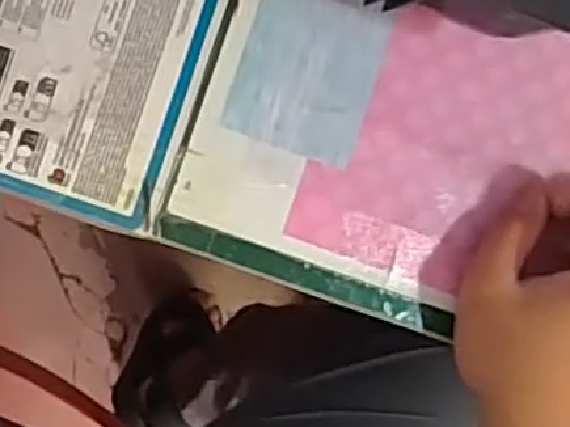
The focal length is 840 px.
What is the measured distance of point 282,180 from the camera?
0.442m

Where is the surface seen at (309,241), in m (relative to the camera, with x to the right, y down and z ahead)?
(0.009, 0.015, 0.446)

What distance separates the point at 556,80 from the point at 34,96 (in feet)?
0.875

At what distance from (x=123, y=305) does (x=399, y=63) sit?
0.756m

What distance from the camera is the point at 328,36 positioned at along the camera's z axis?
44.6 centimetres

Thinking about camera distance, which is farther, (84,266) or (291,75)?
(84,266)

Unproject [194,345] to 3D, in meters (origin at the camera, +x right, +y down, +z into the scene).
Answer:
(-0.112, 0.159, 1.021)

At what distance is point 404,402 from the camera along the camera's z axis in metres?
0.624

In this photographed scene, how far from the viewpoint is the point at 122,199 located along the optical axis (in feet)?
1.346

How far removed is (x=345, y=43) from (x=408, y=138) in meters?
0.057

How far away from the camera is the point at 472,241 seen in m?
0.471

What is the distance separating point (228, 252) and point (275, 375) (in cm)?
40.6

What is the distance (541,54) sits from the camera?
0.484 m

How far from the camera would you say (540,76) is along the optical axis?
0.482 meters

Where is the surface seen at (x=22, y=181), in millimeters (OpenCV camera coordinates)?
(-126, -16, 392)

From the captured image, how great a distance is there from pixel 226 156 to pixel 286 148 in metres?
0.031

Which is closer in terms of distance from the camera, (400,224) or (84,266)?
(400,224)

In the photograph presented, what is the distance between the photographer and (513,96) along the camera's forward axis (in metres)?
0.479

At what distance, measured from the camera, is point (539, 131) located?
1.583 ft

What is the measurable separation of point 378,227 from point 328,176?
1.49 inches
